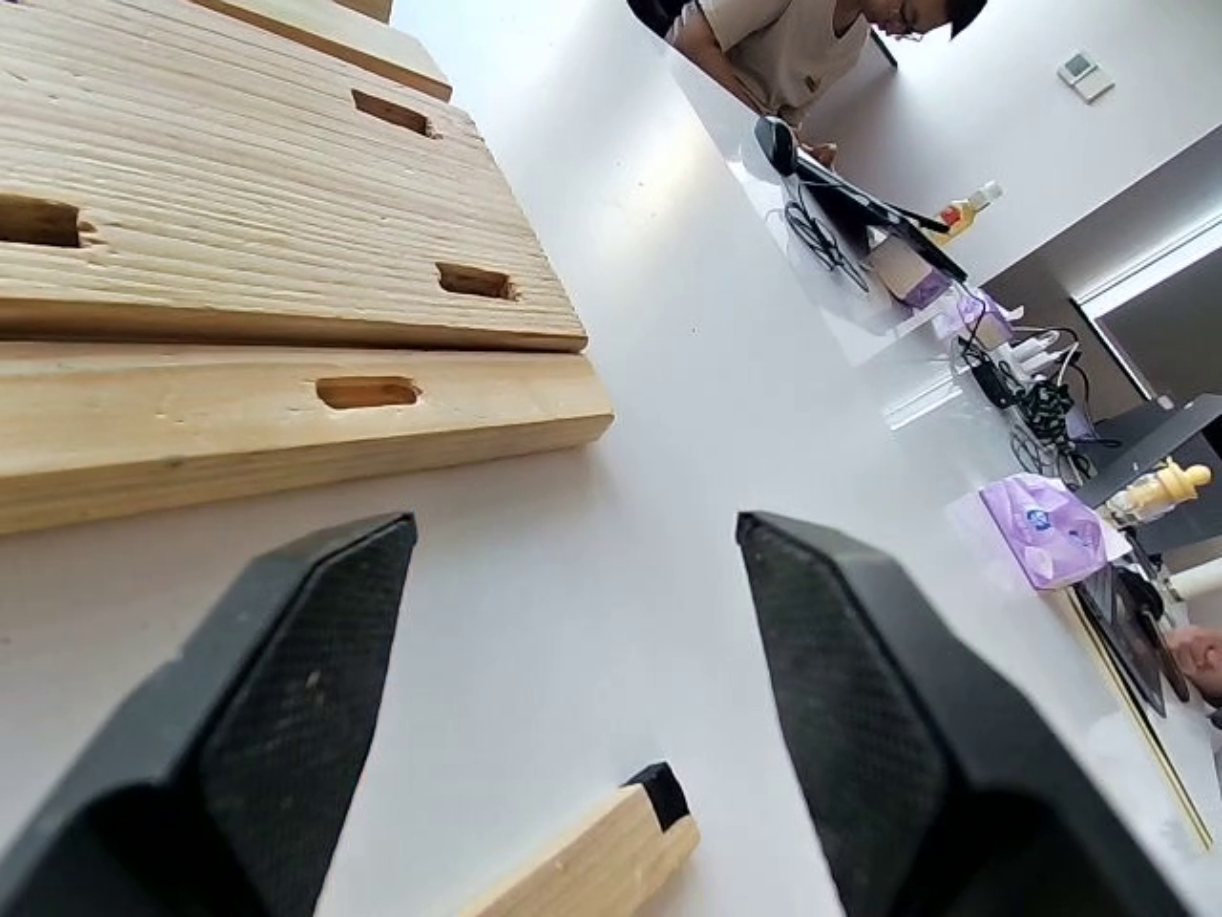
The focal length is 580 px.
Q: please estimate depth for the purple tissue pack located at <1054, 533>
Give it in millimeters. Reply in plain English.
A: From the viewpoint of this photo, the purple tissue pack located at <1054, 533> is 587 mm away.
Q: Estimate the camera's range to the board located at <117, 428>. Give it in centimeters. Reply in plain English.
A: Along the camera's viewing axis, the board located at <117, 428> is 11.8 cm out.
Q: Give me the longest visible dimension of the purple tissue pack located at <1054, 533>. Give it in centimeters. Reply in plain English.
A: The physical length of the purple tissue pack located at <1054, 533> comes to roughly 11.8 cm.
